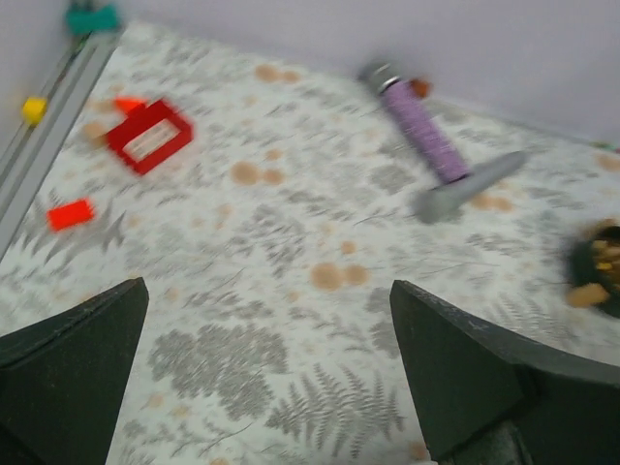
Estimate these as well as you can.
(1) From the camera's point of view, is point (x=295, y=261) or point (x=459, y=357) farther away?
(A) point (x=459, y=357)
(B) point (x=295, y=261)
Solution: B
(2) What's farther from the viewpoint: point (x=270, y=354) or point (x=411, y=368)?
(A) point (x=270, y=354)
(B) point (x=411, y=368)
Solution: A
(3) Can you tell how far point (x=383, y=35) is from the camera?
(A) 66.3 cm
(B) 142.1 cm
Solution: A
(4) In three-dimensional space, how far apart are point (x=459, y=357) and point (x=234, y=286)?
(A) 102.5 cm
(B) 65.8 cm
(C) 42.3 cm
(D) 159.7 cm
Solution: C
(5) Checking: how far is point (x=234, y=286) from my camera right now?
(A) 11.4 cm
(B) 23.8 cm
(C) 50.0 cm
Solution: C
